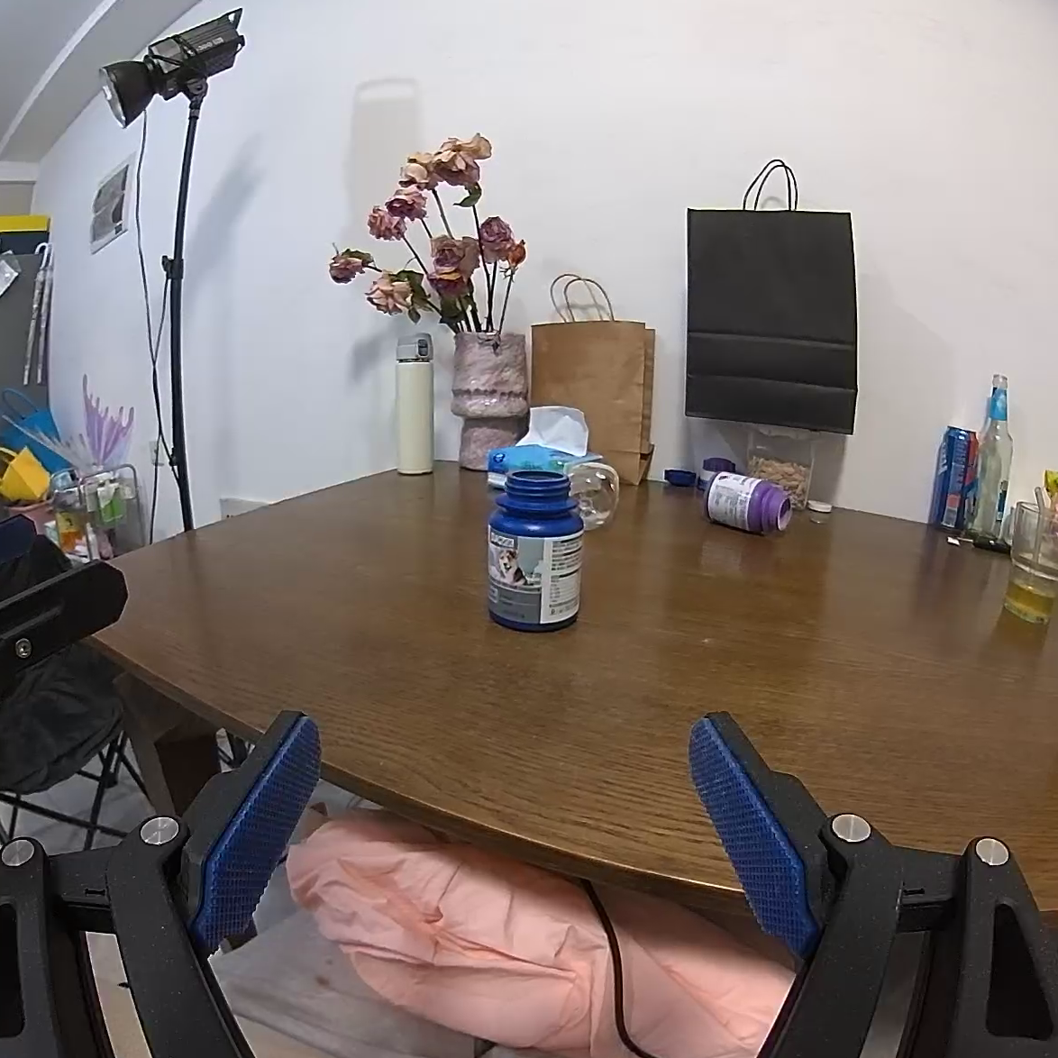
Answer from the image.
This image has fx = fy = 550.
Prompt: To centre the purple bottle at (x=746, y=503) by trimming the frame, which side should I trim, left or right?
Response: left

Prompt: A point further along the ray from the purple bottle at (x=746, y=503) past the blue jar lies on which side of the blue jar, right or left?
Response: left

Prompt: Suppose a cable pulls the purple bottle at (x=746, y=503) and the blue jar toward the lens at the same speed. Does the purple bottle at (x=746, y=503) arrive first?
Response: no

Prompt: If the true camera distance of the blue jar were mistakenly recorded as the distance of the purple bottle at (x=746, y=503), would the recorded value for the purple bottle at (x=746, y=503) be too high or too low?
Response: too low

